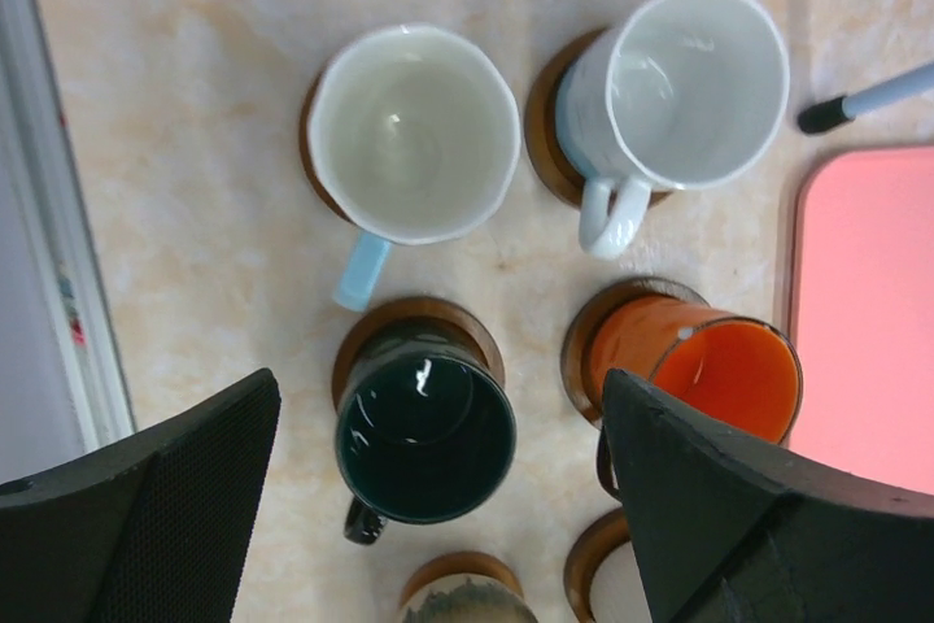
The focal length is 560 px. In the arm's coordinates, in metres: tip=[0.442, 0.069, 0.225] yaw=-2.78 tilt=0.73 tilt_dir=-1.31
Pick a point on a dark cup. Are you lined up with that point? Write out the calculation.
Dark cup: at (424, 434)
Where the gripper would land if lowered straight down: (409, 296)
Error right in the image ≈ 0.009 m
Error up in the image ≈ -0.086 m
Image right, in the arm's axes = (cos(yaw), sin(yaw)) = (cos(-2.78), sin(-2.78)) = (-0.935, -0.354)
Image up, in the arm's axes = (-sin(yaw), cos(yaw)) = (0.354, -0.935)
Move = error right × image right + error up × image up = 0.009 × (-0.935, -0.354) + (-0.086) × (0.354, -0.935) = (-0.039, 0.077) m
Target = tip + move = (0.442, 0.069) + (-0.039, 0.077) = (0.403, 0.146) m
Length of the move = √((-0.039)² + 0.077²) = 0.086 m
Lined up (within 0.02 m)? 0.086 ≥ 0.02, so no
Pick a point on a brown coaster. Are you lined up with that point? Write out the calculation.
Brown coaster: at (631, 288)
Where the gripper would land if lowered straight down: (409, 296)
Error right in the image ≈ 0.142 m
Error up in the image ≈ 0.004 m
Image right, in the arm's axes = (cos(yaw), sin(yaw)) = (cos(-2.78), sin(-2.78)) = (-0.935, -0.354)
Image up, in the arm's axes = (-sin(yaw), cos(yaw)) = (0.354, -0.935)
Move = error right × image right + error up × image up = 0.142 × (-0.935, -0.354) + 0.004 × (0.354, -0.935) = (-0.131, -0.054) m
Target = tip + move = (0.442, 0.069) + (-0.131, -0.054) = (0.311, 0.015) m
Length of the move = √((-0.131)² + (-0.054)²) = 0.142 m
Lined up (within 0.02 m)? 0.142 ≥ 0.02, so no
